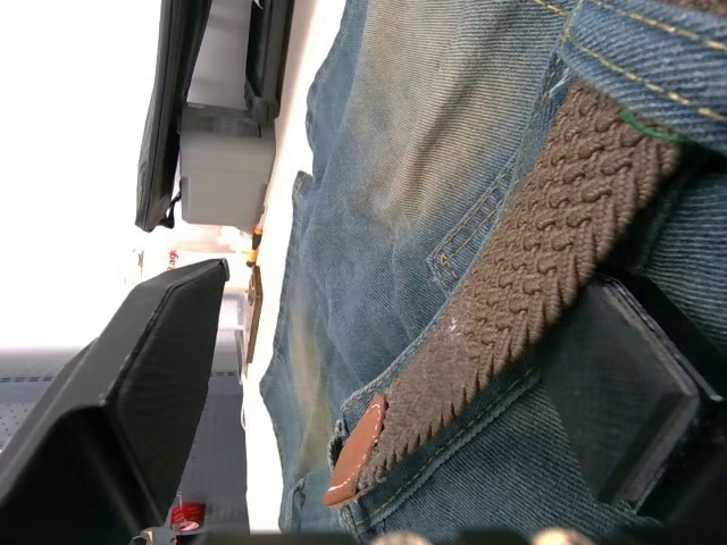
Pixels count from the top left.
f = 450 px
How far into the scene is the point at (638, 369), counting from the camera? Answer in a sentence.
The point at (638, 369) appears at a camera distance of 62 millimetres.
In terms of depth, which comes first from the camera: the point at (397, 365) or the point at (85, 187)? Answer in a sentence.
Looking at the point at (397, 365) and the point at (85, 187), the camera sits closer to the point at (397, 365).
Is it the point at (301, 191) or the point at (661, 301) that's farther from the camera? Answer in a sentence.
In terms of distance to the camera, between the point at (301, 191) and the point at (661, 301) the larger belongs to the point at (301, 191).
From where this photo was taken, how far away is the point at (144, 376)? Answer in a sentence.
As far as I can tell, the point at (144, 376) is 64 millimetres from the camera.
